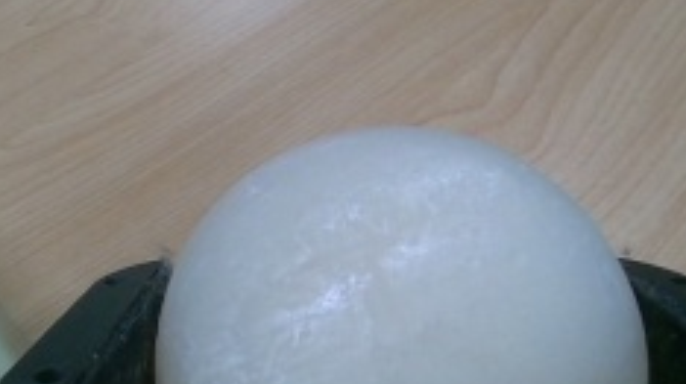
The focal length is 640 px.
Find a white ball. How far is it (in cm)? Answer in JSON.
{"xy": [403, 347], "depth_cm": 7.0}
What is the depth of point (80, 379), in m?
0.068
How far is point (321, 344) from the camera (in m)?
0.071
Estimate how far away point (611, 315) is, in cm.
7.6
